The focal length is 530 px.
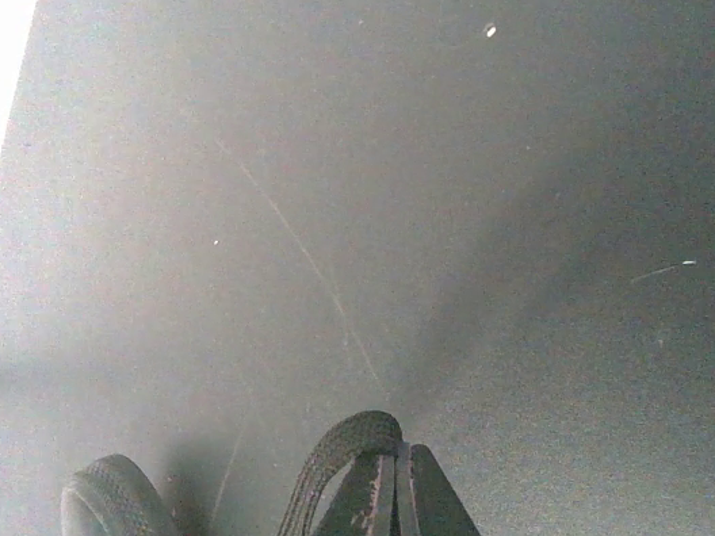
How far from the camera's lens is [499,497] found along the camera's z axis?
5.66 inches

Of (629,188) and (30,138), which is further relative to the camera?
(30,138)

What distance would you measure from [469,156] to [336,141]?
6.0cm

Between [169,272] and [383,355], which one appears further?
[169,272]

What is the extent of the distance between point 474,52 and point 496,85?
0.014m

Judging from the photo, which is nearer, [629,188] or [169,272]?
[629,188]

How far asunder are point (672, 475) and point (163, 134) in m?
0.286

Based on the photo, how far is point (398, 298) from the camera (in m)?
0.173

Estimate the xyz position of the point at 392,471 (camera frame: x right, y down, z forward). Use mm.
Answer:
(5, 32, 82)

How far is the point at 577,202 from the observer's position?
0.131 metres

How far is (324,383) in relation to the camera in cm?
19.8

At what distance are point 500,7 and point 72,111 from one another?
380 mm

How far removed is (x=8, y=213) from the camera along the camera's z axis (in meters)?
0.569

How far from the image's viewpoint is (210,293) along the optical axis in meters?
0.260

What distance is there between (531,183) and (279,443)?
5.73 inches

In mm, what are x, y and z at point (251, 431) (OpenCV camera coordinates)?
(-47, 72, 233)

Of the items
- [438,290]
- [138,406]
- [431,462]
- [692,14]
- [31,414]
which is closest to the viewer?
[431,462]

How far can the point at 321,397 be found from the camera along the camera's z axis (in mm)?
200

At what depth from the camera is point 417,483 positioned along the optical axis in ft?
0.244

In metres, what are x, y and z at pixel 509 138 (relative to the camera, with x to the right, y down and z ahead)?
(0.042, -0.035, 0.145)

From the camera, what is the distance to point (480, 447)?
0.149 m

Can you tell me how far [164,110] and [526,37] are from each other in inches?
8.76

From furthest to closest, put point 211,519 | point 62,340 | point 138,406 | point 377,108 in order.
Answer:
point 62,340, point 138,406, point 211,519, point 377,108
